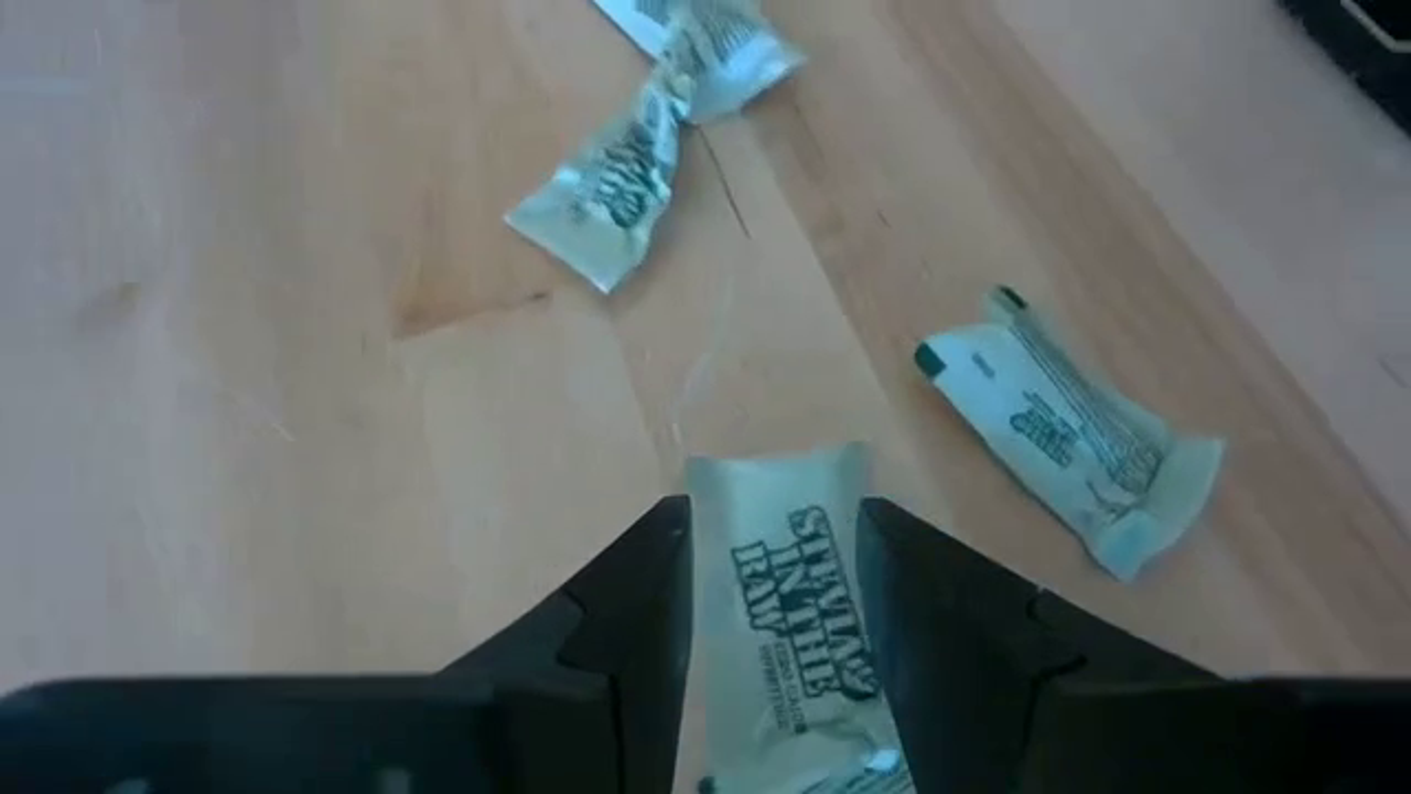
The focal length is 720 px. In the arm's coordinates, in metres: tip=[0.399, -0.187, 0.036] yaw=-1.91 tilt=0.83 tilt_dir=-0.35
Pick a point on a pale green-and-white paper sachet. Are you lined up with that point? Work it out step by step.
Pale green-and-white paper sachet: at (785, 596)
Going straight down, the gripper lands at: (768, 561)
Error right in the picture ≈ 0.003 m
Error up in the picture ≈ -0.005 m
Picture right, in the arm's axes = (cos(yaw), sin(yaw)) = (cos(-1.91), sin(-1.91)) = (-0.333, -0.943)
Picture up, in the arm's axes = (-sin(yaw), cos(yaw)) = (0.943, -0.333)
Move = error right * picture right + error up * picture up = 0.003 * (-0.333, -0.943) + (-0.005) * (0.943, -0.333) = (-0.006, -0.001) m
New position = tip + move = (0.399, -0.187) + (-0.006, -0.001) = (0.393, -0.188) m
Length of the move = sqrt((-0.006)^2 + (-0.001)^2) = 0.006 m
Lined up (within 0.02 m)? 0.006 < 0.02, so yes
